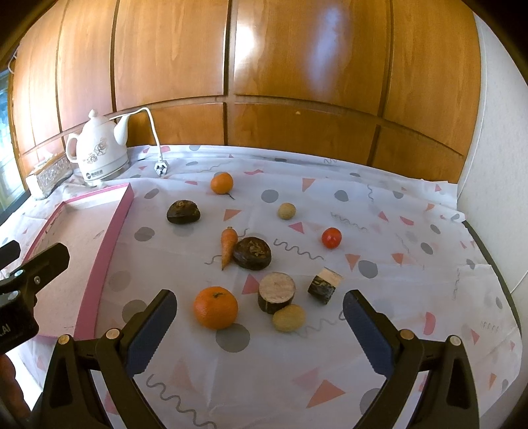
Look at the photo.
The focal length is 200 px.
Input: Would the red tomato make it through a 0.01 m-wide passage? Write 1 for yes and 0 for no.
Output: 0
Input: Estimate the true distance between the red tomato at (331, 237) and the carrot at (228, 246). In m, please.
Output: Estimated: 0.130 m.
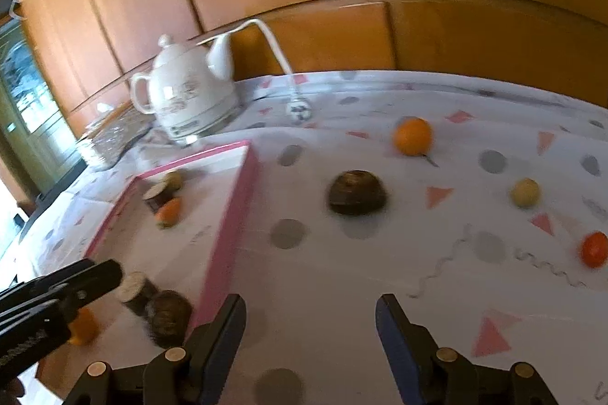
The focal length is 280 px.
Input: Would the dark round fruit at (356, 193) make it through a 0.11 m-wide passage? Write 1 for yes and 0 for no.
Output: 1
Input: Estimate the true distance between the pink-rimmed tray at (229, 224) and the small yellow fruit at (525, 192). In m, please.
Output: Estimated: 0.249 m.
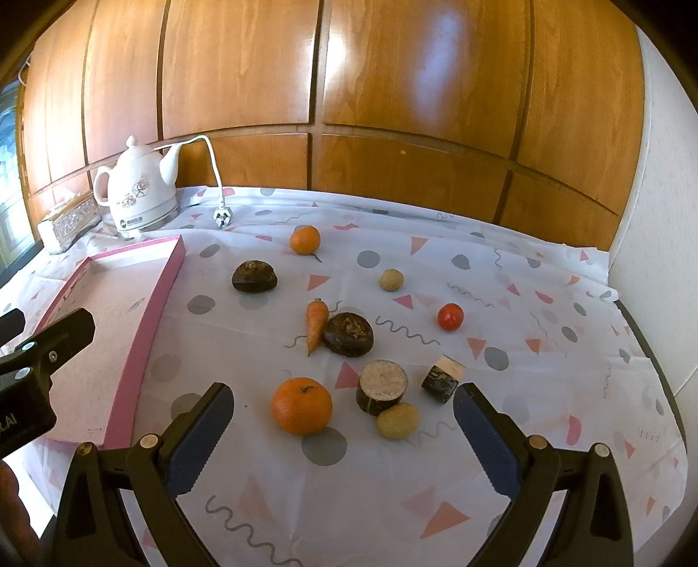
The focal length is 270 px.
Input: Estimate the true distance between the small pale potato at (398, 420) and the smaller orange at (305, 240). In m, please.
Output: Estimated: 0.246 m.
